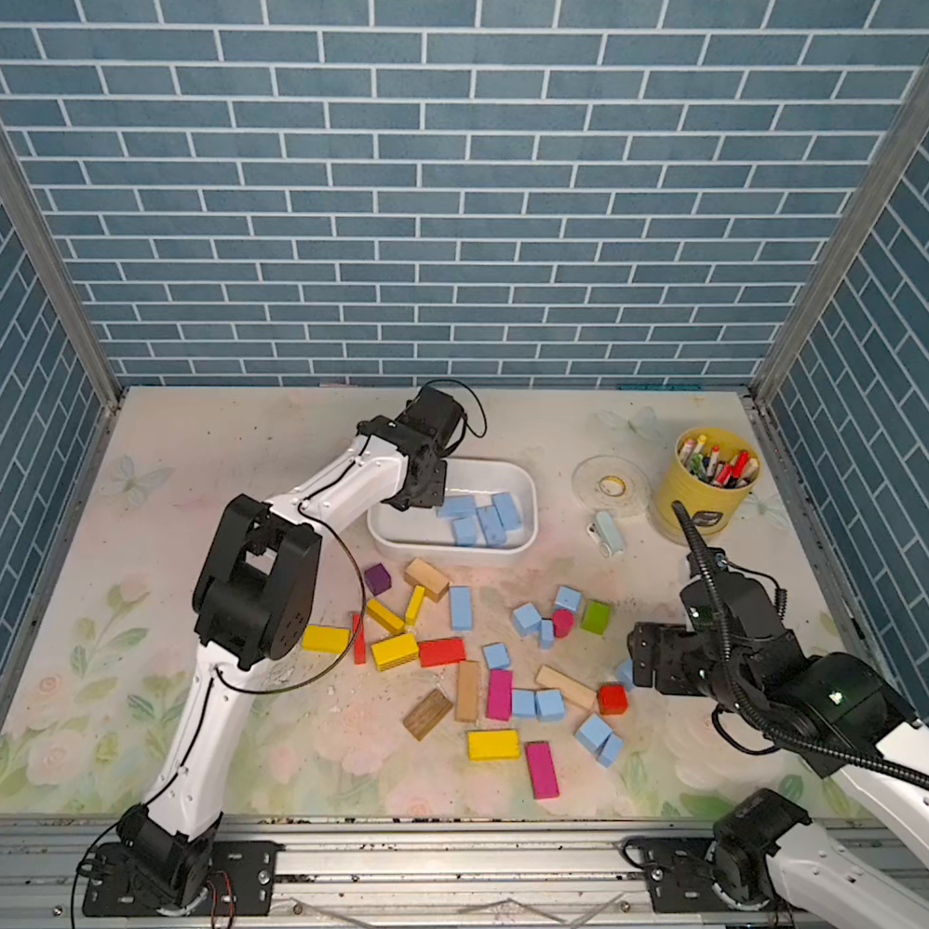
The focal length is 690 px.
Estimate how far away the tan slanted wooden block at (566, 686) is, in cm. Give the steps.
Real size ~ 8.4 cm
Edges: (535, 671), (597, 701)
Size in the image = sqrt((597 - 535)**2 + (701 - 671)**2) = 69 px
Depth = focal length * real size / size in the image = 690 * 8.4 / 69 = 84.0 cm
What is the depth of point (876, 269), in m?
0.99
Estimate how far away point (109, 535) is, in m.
1.06
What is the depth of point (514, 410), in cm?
121.9
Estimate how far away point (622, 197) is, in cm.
98.2
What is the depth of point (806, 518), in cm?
112.9
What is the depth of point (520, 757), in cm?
83.8
